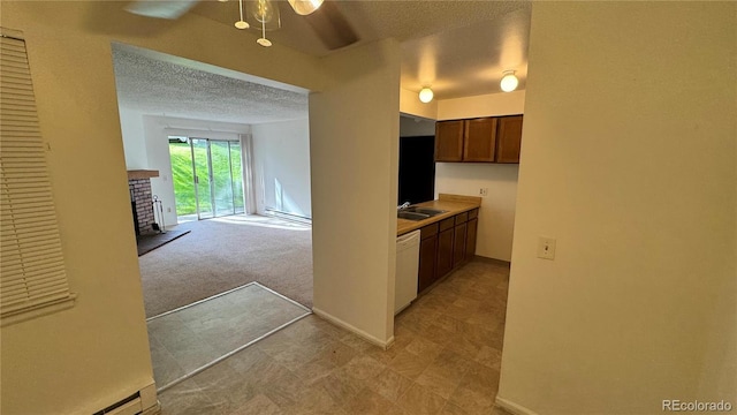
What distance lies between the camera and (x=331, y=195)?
2.56m

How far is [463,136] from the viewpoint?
13.2 feet

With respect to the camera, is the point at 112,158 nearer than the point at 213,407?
Yes

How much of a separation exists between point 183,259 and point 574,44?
5105mm

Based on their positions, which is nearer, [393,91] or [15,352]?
[15,352]

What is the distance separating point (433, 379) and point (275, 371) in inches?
44.8

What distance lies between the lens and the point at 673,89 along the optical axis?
3.95 feet

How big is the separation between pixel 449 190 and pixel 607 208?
127 inches

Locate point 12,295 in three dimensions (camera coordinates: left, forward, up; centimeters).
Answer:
(158, 128, -39)

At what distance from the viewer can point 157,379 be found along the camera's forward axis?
6.54 feet

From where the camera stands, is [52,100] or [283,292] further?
[283,292]

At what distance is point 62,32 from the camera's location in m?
1.32

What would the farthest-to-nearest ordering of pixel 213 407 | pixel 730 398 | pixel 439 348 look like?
pixel 439 348
pixel 213 407
pixel 730 398

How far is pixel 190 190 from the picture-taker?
694 centimetres

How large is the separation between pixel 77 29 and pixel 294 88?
1.24 meters

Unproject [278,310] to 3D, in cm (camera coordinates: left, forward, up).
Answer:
(93, 296, -106)

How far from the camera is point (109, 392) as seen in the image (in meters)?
1.60

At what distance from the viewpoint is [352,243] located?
2465mm

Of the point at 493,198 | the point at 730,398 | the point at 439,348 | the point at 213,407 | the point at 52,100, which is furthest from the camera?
the point at 493,198

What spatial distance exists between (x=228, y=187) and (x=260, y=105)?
373 centimetres

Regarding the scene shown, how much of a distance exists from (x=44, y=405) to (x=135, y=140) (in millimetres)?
5798

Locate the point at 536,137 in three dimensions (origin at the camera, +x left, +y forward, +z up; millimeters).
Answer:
(-880, 1515, 366)

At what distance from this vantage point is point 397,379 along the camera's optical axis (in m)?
2.03
